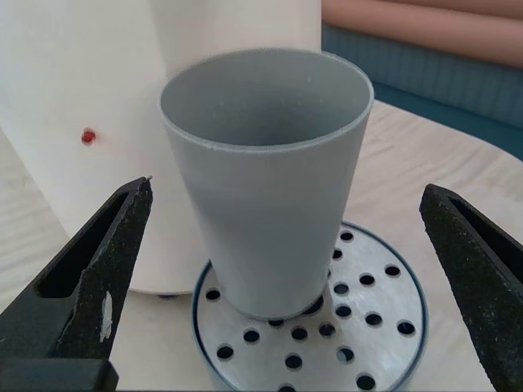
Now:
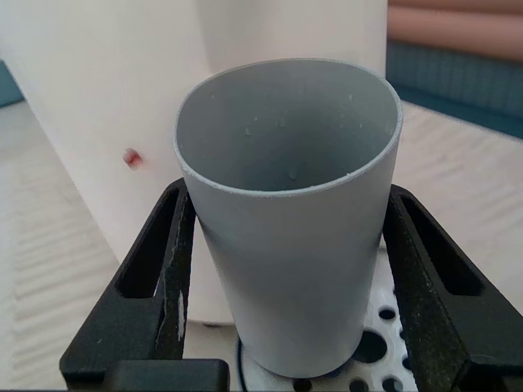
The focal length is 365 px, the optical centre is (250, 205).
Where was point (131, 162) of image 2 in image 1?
[87, 140]
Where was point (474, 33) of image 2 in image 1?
[408, 23]
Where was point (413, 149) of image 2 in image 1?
hidden
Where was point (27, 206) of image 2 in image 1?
out of view
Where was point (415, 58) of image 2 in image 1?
[356, 45]
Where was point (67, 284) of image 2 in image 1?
[15, 268]
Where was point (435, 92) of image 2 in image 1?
[374, 77]
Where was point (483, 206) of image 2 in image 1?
[408, 181]
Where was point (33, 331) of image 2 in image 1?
out of view
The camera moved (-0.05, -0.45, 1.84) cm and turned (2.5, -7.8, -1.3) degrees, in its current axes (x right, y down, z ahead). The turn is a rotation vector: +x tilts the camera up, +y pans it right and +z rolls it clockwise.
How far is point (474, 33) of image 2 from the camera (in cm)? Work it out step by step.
In image 1: (408, 23)
Lens distortion: small
Corrected for the turn = (408, 23) rotated by (-2.5, 7.8, 1.3) degrees = (471, 35)
Parallax in x = 471 − 474 = -3 px, too small to triangulate
Depth ≈ 93.6 cm
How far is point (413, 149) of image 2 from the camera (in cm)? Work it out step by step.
In image 1: hidden, so can't triangulate
Depth ≈ 37.5 cm
